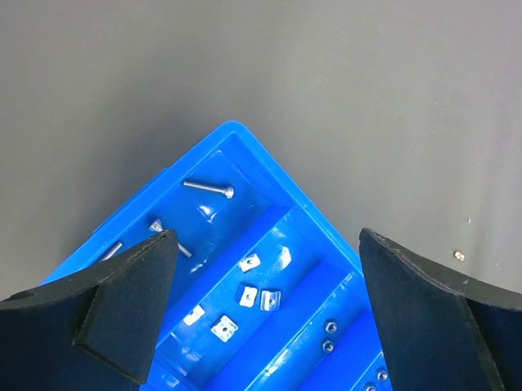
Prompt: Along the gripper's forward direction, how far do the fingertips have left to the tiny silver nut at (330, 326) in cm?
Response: 3.5

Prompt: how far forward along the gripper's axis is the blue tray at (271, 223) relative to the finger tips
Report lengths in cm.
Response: 8.3

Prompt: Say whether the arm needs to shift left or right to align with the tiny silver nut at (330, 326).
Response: right

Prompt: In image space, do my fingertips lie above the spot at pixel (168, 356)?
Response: yes

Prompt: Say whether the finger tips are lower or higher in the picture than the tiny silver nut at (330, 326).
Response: higher

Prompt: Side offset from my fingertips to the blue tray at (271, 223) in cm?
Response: 0.4 right

